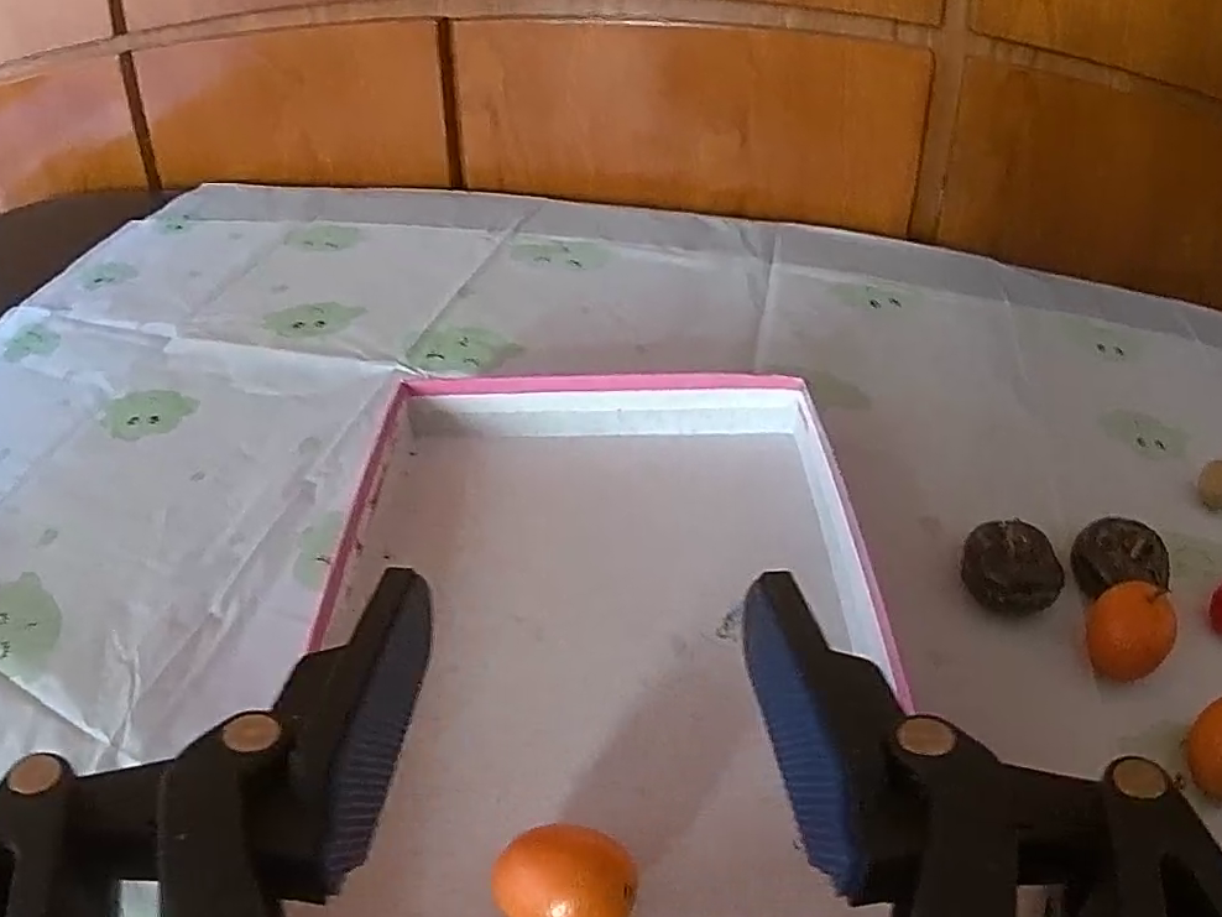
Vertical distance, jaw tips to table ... 12.4 cm.
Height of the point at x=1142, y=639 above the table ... 1.9 cm.
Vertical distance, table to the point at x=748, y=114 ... 7.5 cm.
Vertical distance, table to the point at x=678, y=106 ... 7.6 cm.
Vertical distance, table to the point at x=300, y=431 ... 0.0 cm.
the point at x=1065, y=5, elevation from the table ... 19.5 cm.
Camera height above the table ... 22.9 cm.
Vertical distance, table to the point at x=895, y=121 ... 8.3 cm.
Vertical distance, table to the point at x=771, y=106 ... 8.3 cm.
